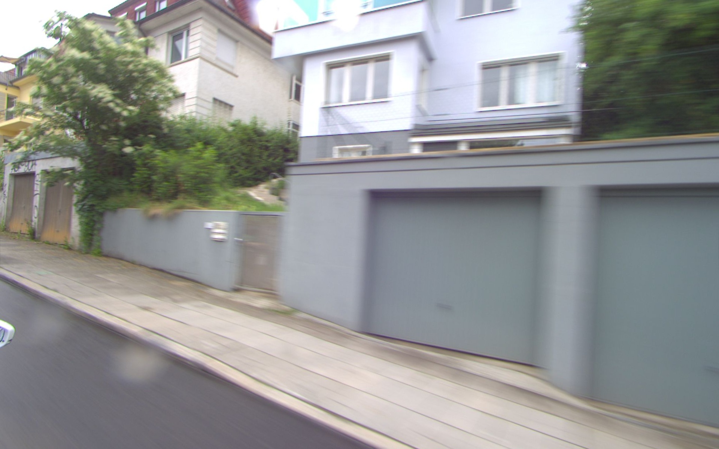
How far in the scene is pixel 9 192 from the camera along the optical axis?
513 inches

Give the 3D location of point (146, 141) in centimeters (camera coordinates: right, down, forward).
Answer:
(-589, -247, 1016)

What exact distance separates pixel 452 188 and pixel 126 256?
8.01m

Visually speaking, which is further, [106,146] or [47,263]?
[106,146]

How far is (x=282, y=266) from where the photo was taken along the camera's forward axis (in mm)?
6552

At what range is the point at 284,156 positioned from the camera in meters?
16.5

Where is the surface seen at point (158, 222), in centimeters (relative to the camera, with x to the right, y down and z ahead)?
(-458, -26, 833)

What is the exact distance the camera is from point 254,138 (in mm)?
14889

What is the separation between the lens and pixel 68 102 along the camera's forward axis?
31.2 ft

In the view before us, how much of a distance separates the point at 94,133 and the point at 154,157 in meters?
1.59

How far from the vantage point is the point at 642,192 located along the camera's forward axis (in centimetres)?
428

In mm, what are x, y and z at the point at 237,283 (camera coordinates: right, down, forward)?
(-2380, 900, 7095)

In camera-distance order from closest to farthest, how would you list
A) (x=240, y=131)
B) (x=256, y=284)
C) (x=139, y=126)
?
(x=256, y=284) < (x=139, y=126) < (x=240, y=131)

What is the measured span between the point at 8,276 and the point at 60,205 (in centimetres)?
588

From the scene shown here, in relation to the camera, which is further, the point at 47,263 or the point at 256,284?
the point at 47,263

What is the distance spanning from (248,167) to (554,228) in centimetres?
1212

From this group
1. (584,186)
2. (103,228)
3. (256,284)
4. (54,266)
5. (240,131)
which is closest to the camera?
(584,186)

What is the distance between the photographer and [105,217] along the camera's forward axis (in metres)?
9.49

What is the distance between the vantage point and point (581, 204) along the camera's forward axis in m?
4.36

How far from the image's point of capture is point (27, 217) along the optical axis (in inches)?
486

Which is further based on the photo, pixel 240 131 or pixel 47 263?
pixel 240 131

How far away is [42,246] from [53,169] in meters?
2.24

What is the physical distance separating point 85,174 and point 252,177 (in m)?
5.69
